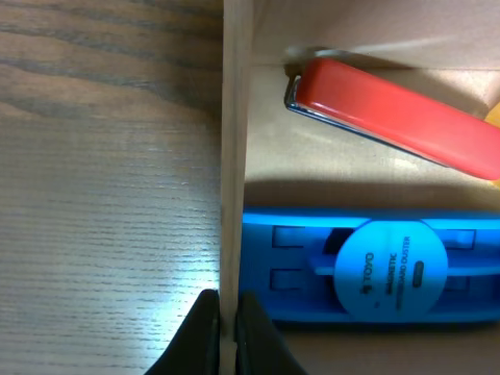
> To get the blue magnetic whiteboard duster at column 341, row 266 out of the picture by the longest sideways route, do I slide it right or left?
left
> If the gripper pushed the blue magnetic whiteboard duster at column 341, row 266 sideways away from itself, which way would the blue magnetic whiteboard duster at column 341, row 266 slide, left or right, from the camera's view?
right
